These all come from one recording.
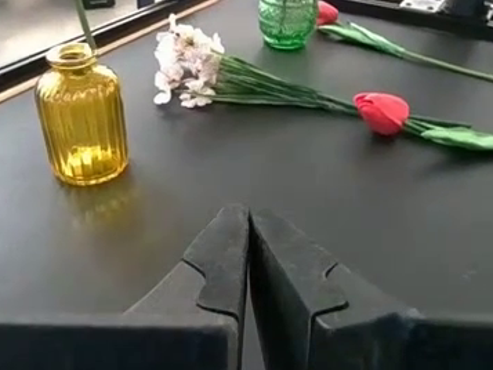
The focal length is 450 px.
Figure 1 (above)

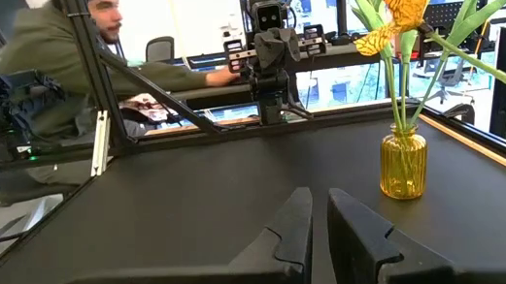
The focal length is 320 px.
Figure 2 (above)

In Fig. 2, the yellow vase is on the right.
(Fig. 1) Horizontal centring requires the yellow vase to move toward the right.
